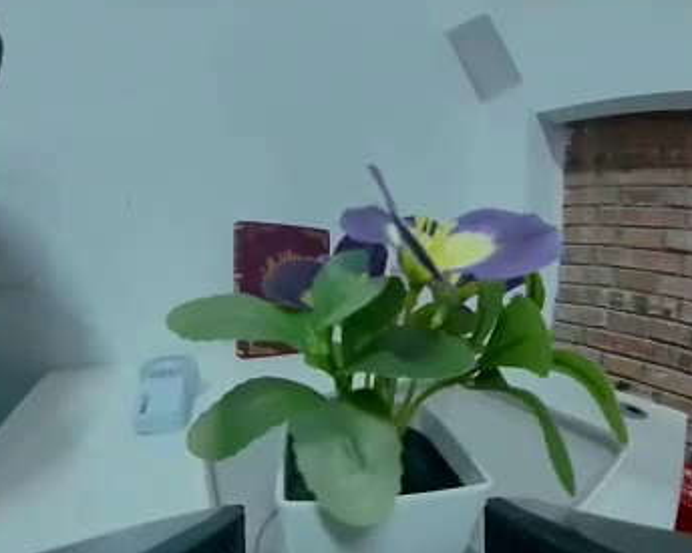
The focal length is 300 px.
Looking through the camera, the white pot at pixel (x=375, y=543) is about 2.4 inches away.
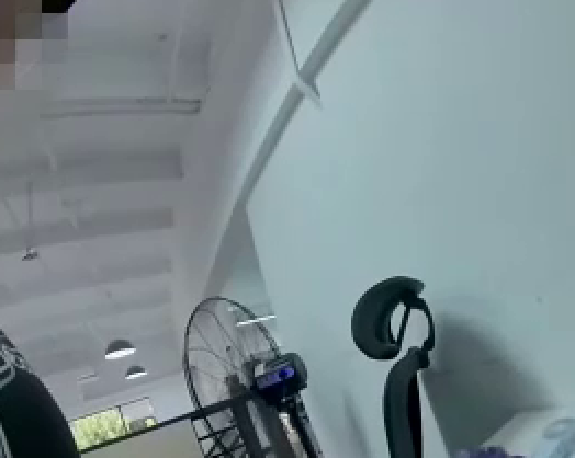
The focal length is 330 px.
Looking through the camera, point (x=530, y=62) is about 21.2 inches away.
